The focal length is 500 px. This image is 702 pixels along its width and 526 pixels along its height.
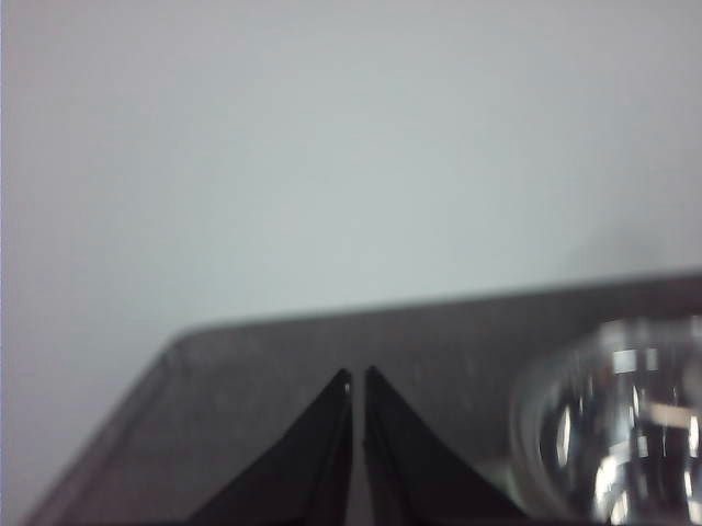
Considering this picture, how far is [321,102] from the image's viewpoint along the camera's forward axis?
0.699 meters

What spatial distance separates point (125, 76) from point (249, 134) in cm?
17.9

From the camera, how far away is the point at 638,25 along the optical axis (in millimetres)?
667

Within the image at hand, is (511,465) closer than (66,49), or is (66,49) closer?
(511,465)

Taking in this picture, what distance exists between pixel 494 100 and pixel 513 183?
0.402ft

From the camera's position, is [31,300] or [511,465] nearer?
[511,465]

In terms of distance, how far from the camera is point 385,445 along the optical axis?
8.7 centimetres

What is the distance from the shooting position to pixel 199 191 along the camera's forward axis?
2.418 feet

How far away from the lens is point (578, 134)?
0.709 meters

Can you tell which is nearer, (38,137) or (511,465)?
(511,465)

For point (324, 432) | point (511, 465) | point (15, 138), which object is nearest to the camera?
point (324, 432)

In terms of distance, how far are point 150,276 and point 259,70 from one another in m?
0.356

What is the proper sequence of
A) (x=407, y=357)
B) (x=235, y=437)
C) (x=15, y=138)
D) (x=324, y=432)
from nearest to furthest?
(x=324, y=432)
(x=235, y=437)
(x=407, y=357)
(x=15, y=138)

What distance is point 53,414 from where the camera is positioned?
858mm

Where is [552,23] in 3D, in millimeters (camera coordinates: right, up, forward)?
(249, 318, 667)

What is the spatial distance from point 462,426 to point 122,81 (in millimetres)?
625

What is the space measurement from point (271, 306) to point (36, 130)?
416mm

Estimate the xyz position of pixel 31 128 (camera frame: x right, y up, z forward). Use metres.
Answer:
(-0.470, 0.188, 0.703)

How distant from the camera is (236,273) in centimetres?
78.3

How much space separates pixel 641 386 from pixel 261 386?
17.54 inches

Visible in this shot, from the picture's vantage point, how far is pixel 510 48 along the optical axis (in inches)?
26.70

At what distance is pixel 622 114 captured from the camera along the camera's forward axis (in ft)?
2.298

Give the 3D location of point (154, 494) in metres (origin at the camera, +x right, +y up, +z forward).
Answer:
(-0.207, -0.228, 0.491)
